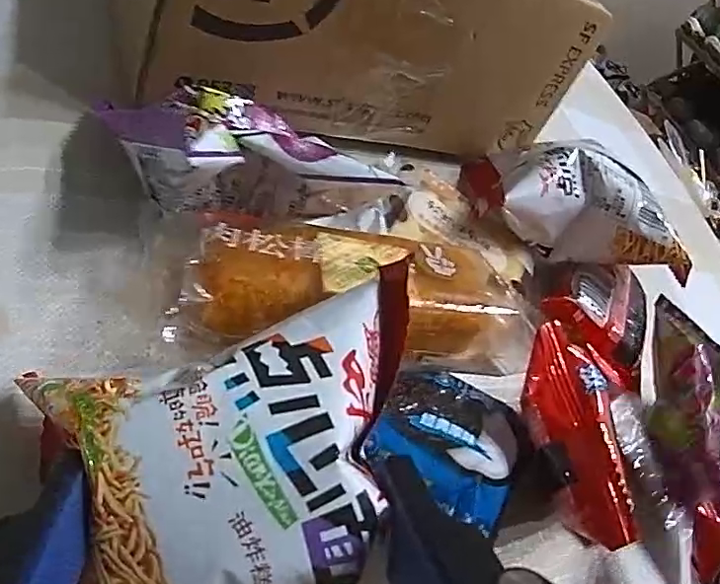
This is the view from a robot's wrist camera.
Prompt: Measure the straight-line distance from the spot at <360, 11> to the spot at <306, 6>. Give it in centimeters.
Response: About 1.9 cm.

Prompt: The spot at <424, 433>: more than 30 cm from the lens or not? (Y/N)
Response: N.

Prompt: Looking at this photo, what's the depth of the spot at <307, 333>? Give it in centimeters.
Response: About 11.8 cm.

